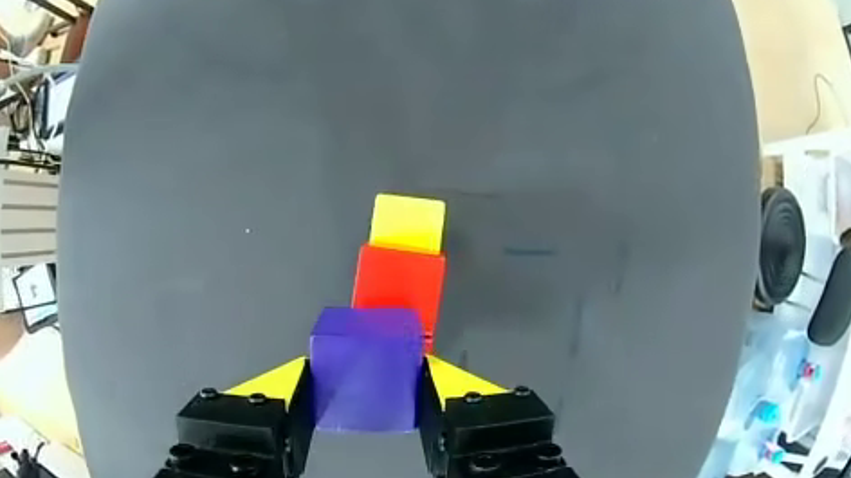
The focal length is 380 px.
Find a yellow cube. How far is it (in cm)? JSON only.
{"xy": [406, 222], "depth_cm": 16.1}
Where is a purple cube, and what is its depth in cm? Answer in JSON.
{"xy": [365, 352], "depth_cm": 9.1}
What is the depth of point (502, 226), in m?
0.24
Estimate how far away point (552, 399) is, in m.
0.24
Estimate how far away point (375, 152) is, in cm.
25.0
